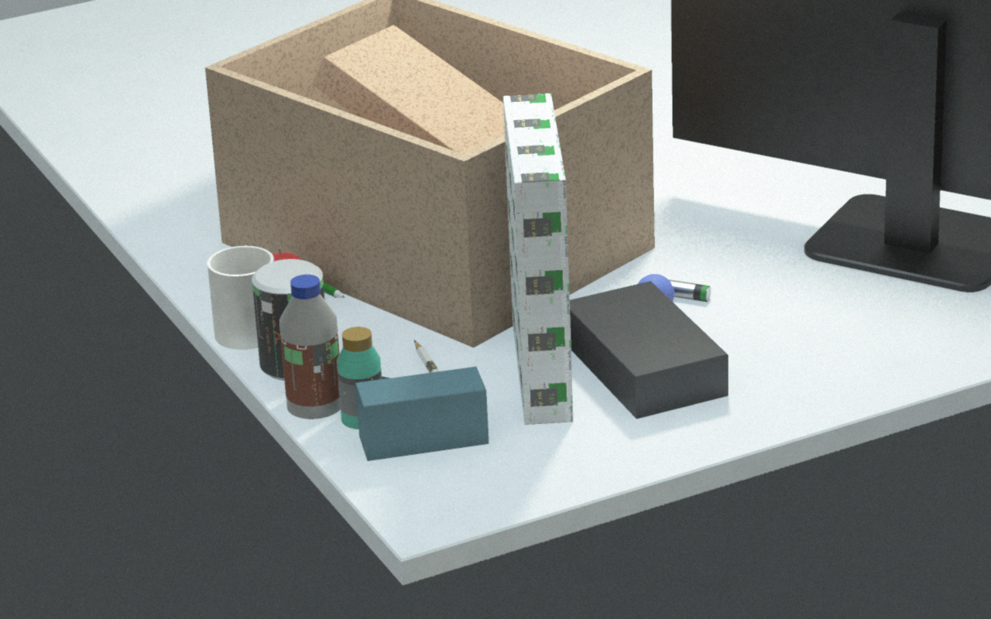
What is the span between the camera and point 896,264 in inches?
123.00

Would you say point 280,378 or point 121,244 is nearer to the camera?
point 280,378

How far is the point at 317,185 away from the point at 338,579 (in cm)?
91.0

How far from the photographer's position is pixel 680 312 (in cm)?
296.1

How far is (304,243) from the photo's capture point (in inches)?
124.10

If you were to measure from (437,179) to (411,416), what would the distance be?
0.934 feet

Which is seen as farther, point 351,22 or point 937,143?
point 351,22

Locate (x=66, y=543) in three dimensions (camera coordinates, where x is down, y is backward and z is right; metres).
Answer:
(0.328, -3.962, -0.601)

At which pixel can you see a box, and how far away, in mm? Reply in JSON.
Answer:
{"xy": [539, 258], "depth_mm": 2779}

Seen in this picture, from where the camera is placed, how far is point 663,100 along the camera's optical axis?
3566 mm

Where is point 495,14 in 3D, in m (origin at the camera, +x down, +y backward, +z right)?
(-0.402, -3.841, 0.001)

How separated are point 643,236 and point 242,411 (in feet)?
4.070

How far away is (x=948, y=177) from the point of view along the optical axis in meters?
3.121

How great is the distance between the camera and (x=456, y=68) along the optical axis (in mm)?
3306

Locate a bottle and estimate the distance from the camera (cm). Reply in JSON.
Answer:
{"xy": [355, 370], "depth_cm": 284.1}

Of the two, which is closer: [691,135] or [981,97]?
[981,97]

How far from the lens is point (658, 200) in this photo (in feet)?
10.866

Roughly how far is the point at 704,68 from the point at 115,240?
71.0 centimetres

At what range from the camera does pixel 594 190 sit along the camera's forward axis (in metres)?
3.089
